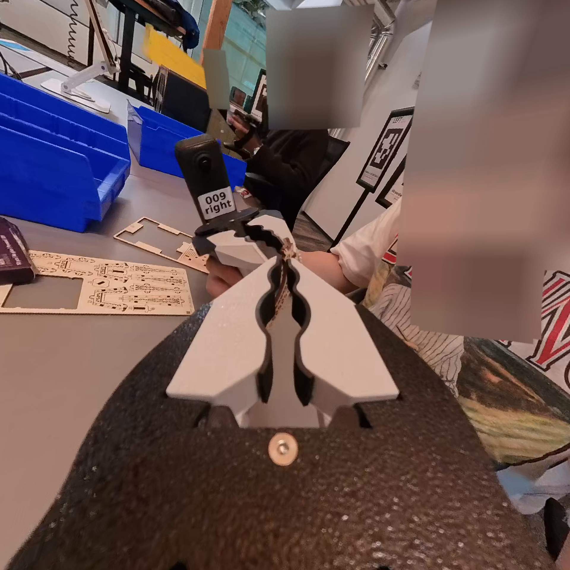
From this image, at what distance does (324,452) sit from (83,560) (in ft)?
0.14

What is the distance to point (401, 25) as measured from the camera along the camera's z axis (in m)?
3.01

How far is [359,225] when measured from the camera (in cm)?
295.8

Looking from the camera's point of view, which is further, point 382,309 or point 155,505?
point 382,309

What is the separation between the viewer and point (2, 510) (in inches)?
4.93

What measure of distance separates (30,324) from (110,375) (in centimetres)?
8.0

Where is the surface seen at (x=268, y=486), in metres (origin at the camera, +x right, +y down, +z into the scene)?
(-0.003, 0.038, 0.045)

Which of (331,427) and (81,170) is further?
(81,170)

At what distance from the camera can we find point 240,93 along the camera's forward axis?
464.3 cm

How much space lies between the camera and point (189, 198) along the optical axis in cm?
56.7

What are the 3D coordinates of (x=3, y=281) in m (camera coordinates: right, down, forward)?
(-0.247, -0.003, 0.210)

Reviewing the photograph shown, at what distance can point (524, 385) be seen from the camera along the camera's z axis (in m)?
0.26

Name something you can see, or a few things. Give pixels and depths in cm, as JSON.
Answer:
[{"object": "grey table", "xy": [61, 354], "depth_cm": 19.3}]

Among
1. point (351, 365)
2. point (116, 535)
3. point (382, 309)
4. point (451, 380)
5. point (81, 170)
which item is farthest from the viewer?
point (382, 309)

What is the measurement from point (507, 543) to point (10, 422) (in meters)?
0.24

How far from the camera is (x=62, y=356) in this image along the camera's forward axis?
193mm

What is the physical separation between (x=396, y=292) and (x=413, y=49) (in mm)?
3995

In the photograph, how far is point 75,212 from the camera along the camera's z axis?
0.29 metres
